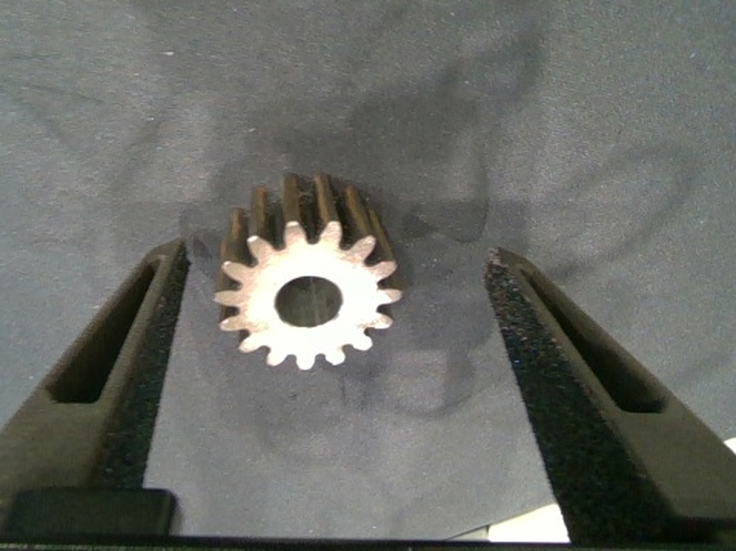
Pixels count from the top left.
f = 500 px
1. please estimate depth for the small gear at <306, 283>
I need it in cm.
12.0 centimeters
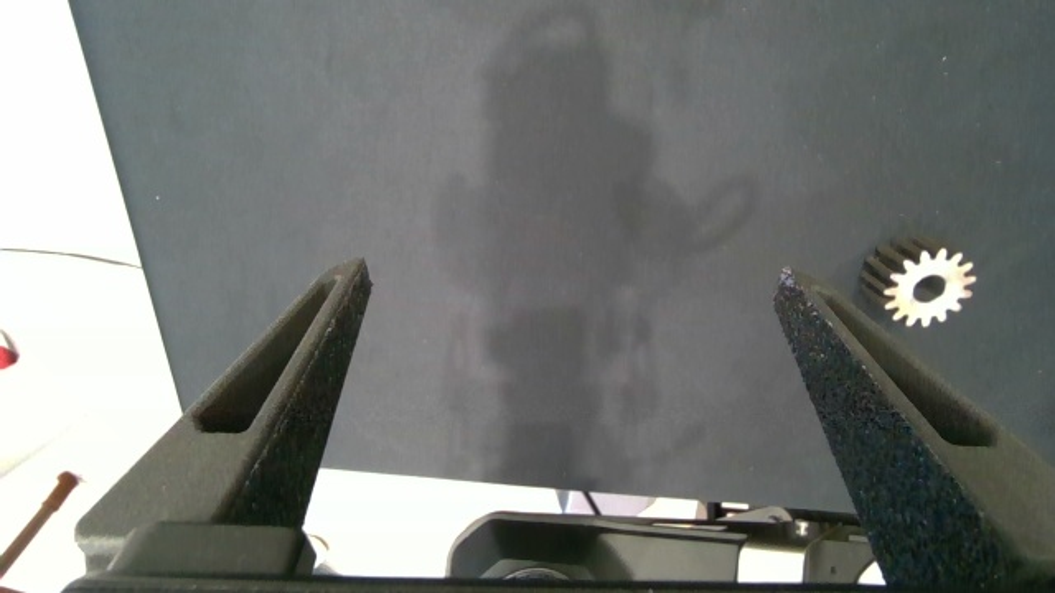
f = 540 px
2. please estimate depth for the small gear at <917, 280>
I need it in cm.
26.3 centimeters
